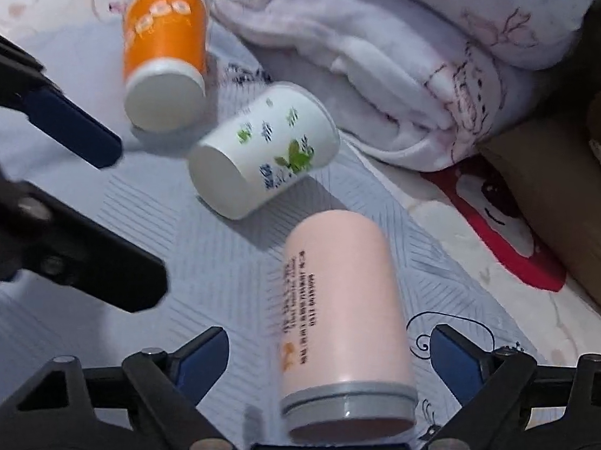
Along its longest axis, how long is the white leaf-print cup at column 266, row 148? Answer in a sentence. Answer: At its longest, the white leaf-print cup at column 266, row 148 measures roughly 9.8 centimetres.
would the white leaf-print cup at column 266, row 148 be more than 8 centimetres across
Yes or no? Answer: no
Is the pink cup at column 342, row 321 farther from the camera than the white leaf-print cup at column 266, row 148, or is it the other way around? Answer in a sentence. Answer: Of the pair the pink cup at column 342, row 321 and the white leaf-print cup at column 266, row 148, the one farther out is the white leaf-print cup.
How far does the camera sit from the orange cup at column 165, row 48? Answer in a sentence. Answer: The depth of the orange cup at column 165, row 48 is 24.2 centimetres.
